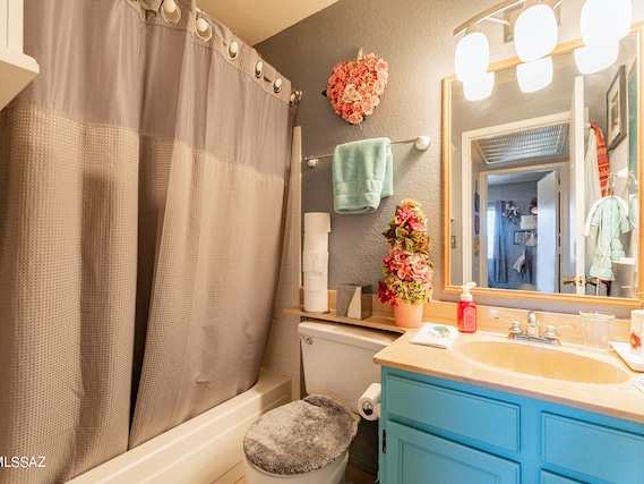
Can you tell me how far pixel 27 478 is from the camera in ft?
2.66

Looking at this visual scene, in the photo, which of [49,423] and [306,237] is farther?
[306,237]

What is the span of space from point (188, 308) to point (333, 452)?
2.40ft

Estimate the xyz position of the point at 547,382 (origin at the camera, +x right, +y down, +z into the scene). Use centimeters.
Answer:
(54, 34, 76)

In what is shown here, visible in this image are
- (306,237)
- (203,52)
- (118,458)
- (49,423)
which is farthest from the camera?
(306,237)

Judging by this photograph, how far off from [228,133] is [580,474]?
1.54 m

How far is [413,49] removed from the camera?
138 centimetres

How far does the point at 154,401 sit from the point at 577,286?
1.56m

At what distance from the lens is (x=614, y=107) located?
3.43 ft

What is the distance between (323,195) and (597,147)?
1.08 metres

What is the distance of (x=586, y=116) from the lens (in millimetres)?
1075

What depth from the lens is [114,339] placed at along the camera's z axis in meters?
0.95

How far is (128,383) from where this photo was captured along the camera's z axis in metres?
1.01

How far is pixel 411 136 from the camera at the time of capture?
4.53 ft

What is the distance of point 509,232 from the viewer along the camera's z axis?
1.20 metres

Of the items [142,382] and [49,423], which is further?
[142,382]

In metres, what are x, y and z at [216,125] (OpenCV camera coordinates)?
(-0.45, -0.50, 1.28)

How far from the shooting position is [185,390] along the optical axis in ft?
3.96

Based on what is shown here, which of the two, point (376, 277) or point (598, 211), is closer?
point (598, 211)

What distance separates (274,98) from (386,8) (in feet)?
2.19

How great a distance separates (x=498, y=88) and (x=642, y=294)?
849 millimetres

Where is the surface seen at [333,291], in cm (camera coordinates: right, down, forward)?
(5, 25, 155)

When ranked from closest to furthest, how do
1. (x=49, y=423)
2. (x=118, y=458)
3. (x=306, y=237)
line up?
(x=49, y=423) < (x=118, y=458) < (x=306, y=237)
